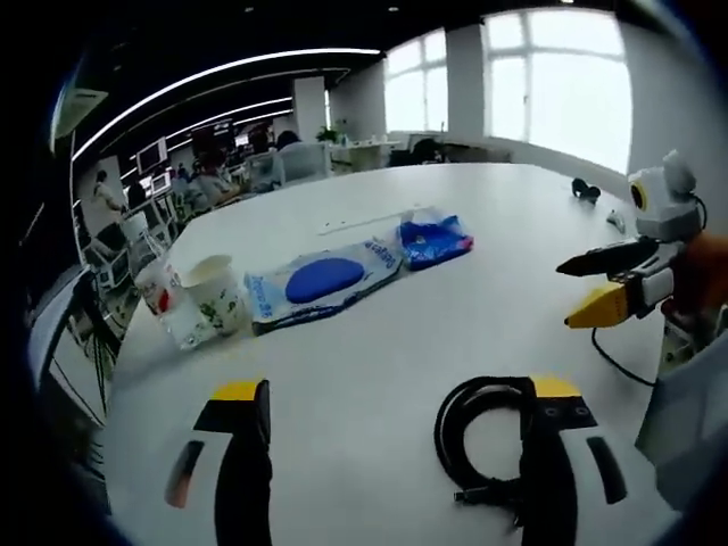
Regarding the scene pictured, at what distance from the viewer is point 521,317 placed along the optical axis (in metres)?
0.255

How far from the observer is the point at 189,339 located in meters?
0.226

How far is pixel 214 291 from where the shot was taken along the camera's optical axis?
0.211 metres

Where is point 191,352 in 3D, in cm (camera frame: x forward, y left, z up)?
(22.0, 24.8, -9.0)

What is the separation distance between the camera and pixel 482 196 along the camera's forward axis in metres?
0.662

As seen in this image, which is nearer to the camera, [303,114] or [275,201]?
[275,201]

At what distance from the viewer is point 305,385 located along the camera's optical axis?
0.199m

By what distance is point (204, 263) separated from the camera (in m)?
0.238

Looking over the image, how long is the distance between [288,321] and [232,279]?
8.2 cm

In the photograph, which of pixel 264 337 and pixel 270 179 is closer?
pixel 264 337

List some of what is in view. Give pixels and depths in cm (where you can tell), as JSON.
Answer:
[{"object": "coiled black cable", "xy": [484, 438]}, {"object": "white desk", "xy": [478, 284], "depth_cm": 31.1}, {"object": "clear plastic cup", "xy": [163, 305]}, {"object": "crumpled blue bag", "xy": [435, 239], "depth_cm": 38.6}, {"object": "white paper cup", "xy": [216, 294], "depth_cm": 21.4}]

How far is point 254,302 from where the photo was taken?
0.875ft

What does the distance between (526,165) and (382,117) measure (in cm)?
356.2

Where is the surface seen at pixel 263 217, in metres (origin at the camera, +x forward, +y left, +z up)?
(0.593, 0.348, 0.176)

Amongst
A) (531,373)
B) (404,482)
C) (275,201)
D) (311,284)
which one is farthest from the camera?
(275,201)

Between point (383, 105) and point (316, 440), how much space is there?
16.463 ft

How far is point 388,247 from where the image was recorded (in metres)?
0.350

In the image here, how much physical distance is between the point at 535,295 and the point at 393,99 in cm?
460.2
